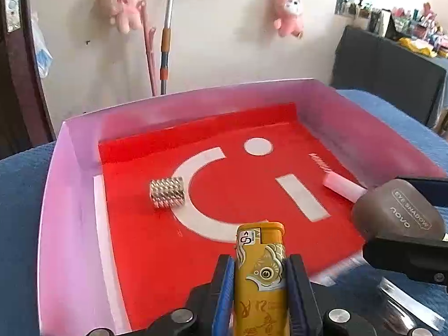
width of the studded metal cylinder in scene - 3.1 centimetres
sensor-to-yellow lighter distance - 10.4 centimetres
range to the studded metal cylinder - 23.0 centimetres
